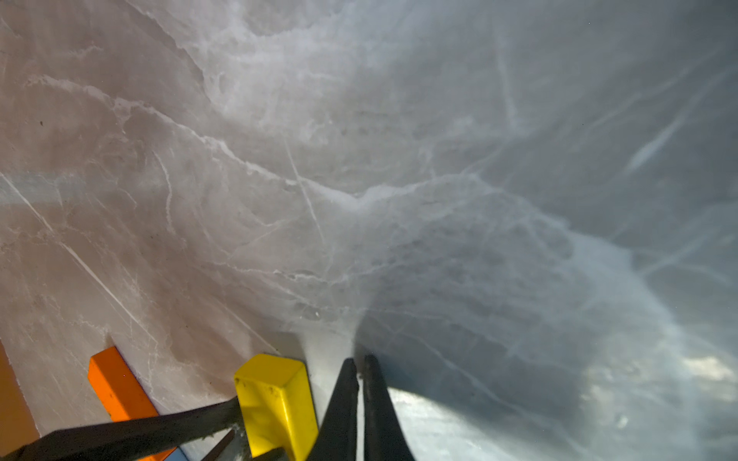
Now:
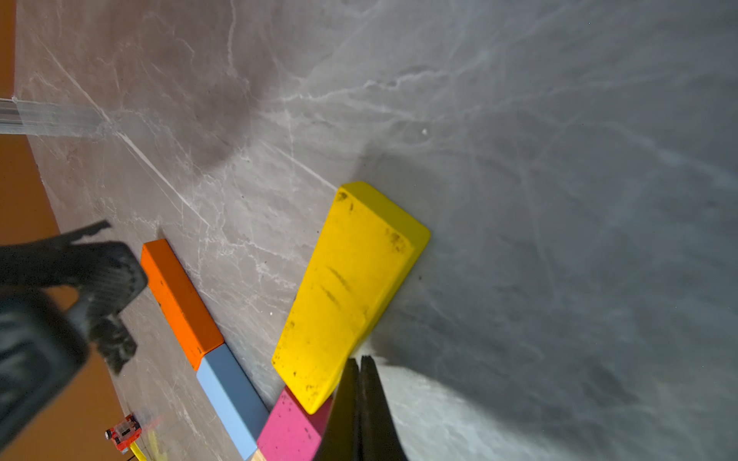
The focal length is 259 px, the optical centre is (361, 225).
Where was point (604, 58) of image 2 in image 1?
[408, 299]
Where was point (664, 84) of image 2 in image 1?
[439, 323]
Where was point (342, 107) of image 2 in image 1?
[259, 282]
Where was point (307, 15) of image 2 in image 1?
[228, 211]
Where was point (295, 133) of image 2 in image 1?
[226, 290]
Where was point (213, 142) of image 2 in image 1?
[157, 277]
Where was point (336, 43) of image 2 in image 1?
[251, 238]
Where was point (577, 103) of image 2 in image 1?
[400, 321]
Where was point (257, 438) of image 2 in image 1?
out of view
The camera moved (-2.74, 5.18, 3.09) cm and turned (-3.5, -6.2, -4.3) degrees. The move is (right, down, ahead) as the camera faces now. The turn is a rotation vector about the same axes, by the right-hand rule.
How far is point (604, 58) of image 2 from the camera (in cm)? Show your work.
In image 1: (408, 299)
Lens distortion: small, but non-square pixels can throw off triangulation
Depth by eye ≈ 5.4 cm
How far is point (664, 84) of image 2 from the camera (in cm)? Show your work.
In image 1: (439, 323)
Lens distortion: small, but non-square pixels can throw off triangulation
Depth by eye ≈ 5.0 cm
